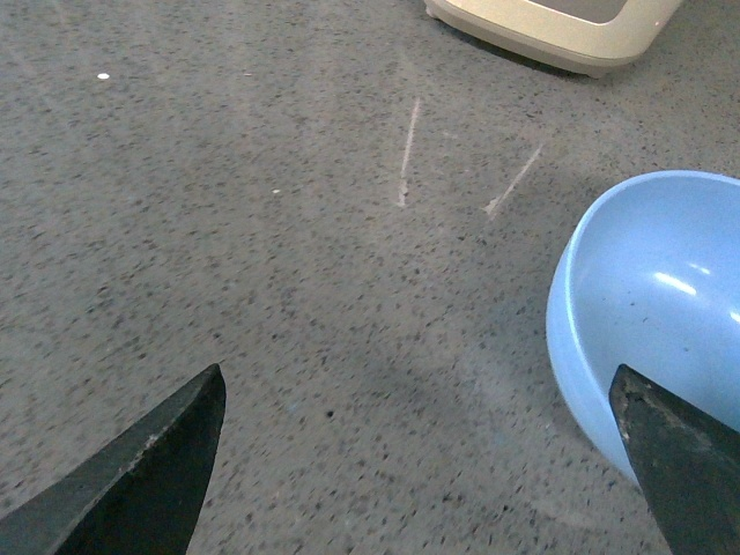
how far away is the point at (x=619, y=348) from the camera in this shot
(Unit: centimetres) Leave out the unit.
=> 20.4
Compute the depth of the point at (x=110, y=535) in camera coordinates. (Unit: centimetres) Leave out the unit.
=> 6.3
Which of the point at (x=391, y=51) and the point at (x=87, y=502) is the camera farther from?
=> point at (x=391, y=51)
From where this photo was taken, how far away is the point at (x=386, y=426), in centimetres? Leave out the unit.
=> 17.7
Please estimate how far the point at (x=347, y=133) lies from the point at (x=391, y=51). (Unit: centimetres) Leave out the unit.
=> 7.5
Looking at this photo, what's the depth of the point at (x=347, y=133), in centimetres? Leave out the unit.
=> 24.5
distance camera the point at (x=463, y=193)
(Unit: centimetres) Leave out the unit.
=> 23.5
